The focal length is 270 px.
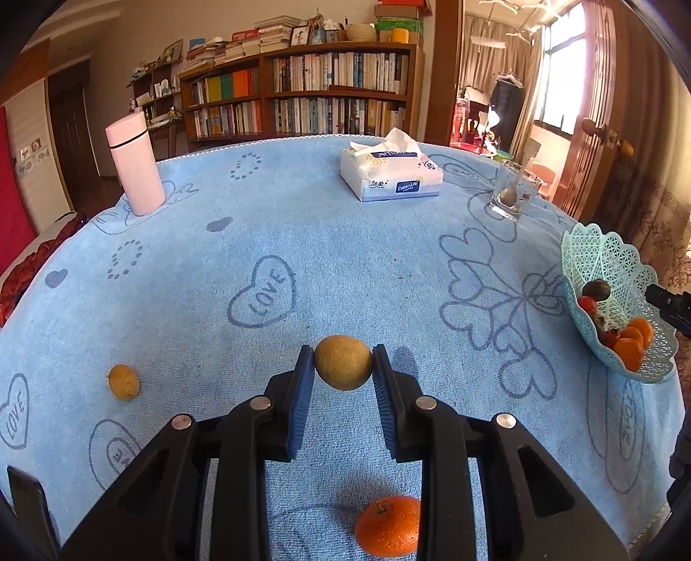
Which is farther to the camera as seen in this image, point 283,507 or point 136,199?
point 136,199

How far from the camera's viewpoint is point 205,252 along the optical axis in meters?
0.248

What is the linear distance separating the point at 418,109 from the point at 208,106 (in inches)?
54.52

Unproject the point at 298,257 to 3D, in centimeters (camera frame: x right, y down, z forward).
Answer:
(-4.2, -2.5, 24.9)

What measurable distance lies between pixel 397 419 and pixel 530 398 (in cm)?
15.7

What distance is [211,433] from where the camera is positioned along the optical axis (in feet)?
0.212

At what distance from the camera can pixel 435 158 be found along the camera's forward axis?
0.432 meters

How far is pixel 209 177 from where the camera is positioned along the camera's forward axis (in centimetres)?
37.8

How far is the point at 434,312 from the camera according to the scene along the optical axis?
8.30 inches

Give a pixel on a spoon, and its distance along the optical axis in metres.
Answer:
(511, 195), 0.315 metres

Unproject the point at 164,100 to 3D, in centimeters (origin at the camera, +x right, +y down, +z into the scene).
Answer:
(-157.9, -163.3, 151.9)

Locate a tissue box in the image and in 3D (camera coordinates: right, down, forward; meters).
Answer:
(390, 178), at (0.059, -0.133, 0.311)

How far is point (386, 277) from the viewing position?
0.778ft

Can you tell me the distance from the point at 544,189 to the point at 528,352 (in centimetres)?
293.3

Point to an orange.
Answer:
(387, 525)

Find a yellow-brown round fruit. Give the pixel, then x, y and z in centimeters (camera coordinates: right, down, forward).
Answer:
(343,362), at (0.1, 3.3, 11.0)

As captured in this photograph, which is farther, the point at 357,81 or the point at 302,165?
the point at 357,81

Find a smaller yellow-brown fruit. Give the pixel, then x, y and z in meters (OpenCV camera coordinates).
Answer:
[123, 382], at (-0.154, 0.069, 0.130)

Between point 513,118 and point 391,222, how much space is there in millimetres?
4691

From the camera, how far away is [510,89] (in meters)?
2.740

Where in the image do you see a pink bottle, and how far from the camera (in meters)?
[135, 163], 0.263 meters

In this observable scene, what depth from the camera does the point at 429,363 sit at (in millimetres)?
179

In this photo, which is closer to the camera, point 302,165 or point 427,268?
point 427,268
